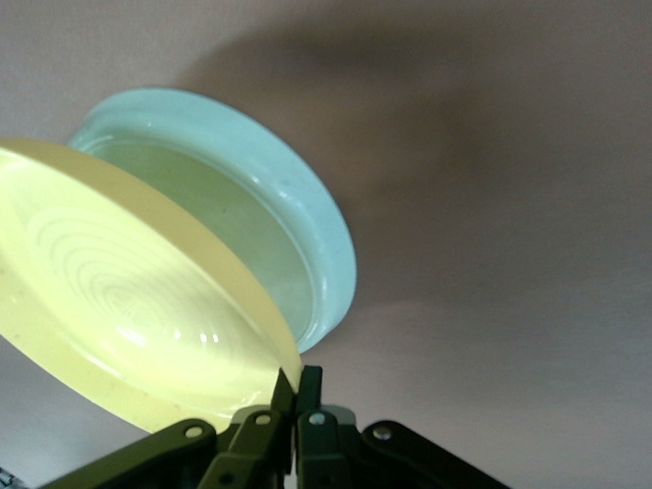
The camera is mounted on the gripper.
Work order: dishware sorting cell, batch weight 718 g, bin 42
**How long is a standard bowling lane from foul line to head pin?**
60 feet, about 18.3 m

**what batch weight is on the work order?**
The work order lists a batch weight of 718 g.

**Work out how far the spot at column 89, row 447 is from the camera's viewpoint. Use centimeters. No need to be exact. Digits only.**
56

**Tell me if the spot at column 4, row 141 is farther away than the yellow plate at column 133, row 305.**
No

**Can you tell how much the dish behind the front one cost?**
No, a photo can't show its price.

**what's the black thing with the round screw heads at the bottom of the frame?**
A robot gripper

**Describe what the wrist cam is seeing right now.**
A black gripper is closed on the rim of a yellow dish and is holding it at a tilt. A light blue dish sits behind it on a plain greyish surface, with a dark shadow off to the upper right.

